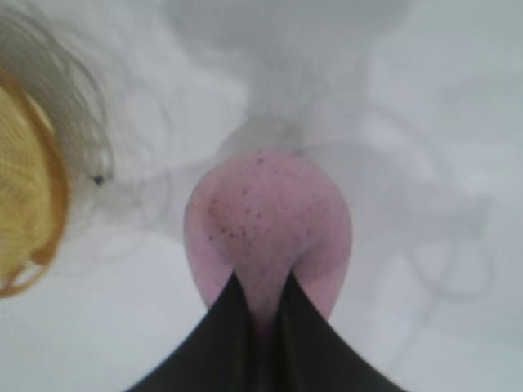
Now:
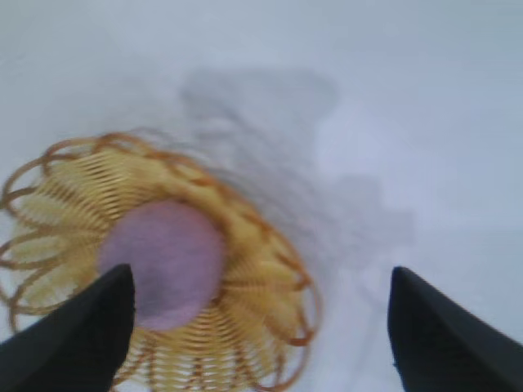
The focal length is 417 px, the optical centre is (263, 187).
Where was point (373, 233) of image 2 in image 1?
[163, 18]
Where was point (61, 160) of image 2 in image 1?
out of view
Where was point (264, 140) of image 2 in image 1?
out of view
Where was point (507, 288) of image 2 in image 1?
[388, 50]
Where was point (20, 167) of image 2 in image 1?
out of view
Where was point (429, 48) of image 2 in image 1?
out of view
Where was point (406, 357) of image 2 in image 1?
on the gripper
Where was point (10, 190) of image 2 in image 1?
out of view
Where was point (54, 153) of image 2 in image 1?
out of view
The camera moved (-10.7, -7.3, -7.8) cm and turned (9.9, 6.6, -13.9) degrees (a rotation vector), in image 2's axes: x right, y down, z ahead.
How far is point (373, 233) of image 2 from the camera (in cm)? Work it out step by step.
Same point in image 1: (163, 18)
Lens distortion: small
Corrected for the turn = (163, 18) rotated by (-9.9, -6.6, 13.9) degrees = (153, 69)
Shift in x = 153 - 373 = -220 px
Pixels from centre = 153 - 263 = -110 px
Depth = (focal length × move right - pixels from centre × move ahead) / shift = (417 × (-10.7) - (-110) × (-7.8)) / (-220) = (-4461.9 - 858) / (-220) = -5319.9 / (-220) = 24.2 cm
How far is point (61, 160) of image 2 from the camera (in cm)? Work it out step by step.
Same point in image 1: out of view, so can't triangulate
Depth ≈ 22.4 cm
